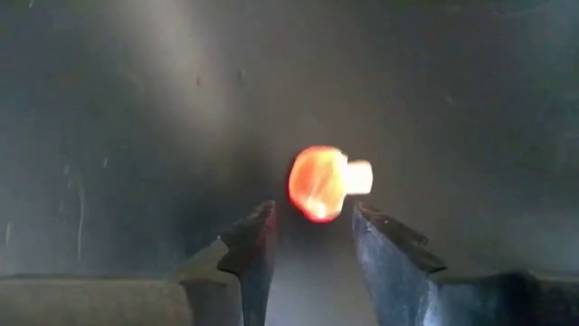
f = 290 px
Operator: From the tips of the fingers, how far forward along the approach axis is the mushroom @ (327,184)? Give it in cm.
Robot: 1.7 centimeters
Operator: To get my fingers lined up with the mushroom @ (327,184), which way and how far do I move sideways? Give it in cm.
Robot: 0.5 centimeters to the right
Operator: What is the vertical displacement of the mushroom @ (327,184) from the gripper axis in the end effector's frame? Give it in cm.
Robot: 0.6 centimeters up
